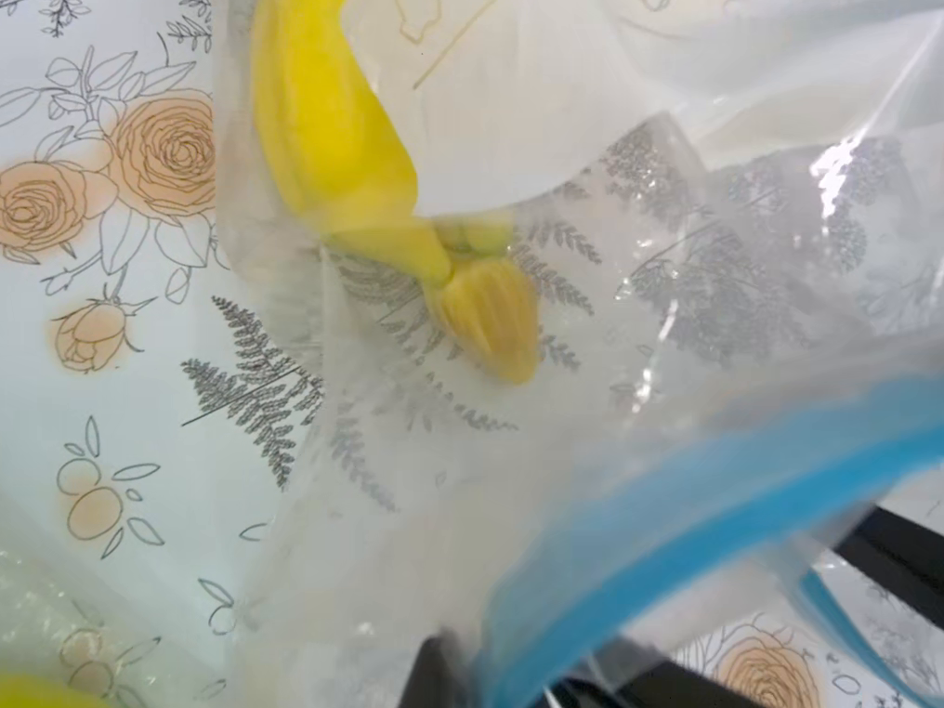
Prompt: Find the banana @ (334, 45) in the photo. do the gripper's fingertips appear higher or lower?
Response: lower

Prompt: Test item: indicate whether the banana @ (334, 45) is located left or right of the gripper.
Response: left

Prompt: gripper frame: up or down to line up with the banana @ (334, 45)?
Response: up

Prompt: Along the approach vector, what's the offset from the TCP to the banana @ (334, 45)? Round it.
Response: approximately 9 cm

